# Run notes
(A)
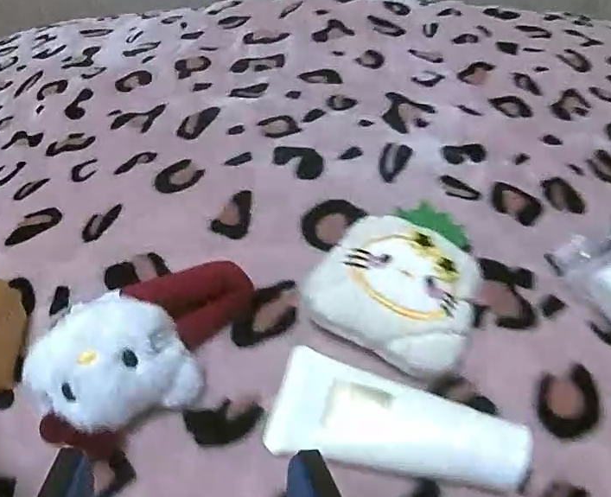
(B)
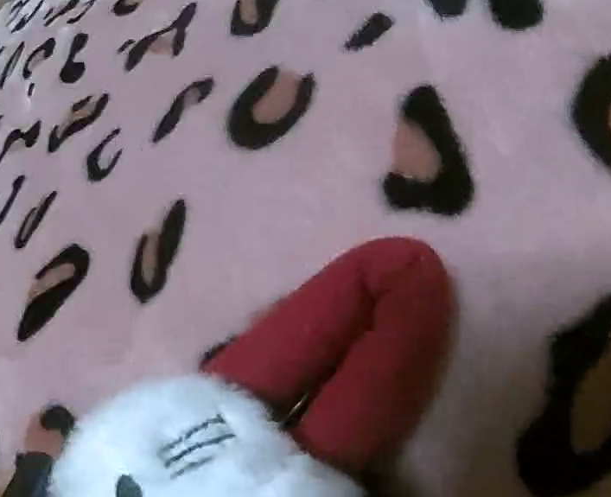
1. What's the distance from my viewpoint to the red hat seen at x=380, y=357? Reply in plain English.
Around 9.8 cm.
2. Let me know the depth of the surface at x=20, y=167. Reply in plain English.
Roughly 23.8 cm.
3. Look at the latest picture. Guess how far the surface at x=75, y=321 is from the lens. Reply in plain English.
Somewhere near 15.7 cm.
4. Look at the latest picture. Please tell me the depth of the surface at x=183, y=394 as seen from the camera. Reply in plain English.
Looks like 9.6 cm.
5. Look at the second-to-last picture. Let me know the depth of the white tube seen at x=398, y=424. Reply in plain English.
Maybe 19.5 cm.
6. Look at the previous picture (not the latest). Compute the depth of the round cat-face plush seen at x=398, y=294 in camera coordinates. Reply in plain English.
The round cat-face plush seen at x=398, y=294 sits about 22.0 cm away.
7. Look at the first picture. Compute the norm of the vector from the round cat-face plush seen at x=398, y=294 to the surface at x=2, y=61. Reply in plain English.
55.9 cm
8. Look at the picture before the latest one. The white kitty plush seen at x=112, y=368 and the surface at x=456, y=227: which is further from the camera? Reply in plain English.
The surface at x=456, y=227 is deeper.
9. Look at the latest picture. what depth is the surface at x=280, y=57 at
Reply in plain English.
Depth: 17.0 cm.
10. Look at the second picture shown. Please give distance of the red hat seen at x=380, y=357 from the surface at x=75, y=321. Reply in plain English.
It's about 10.5 cm.
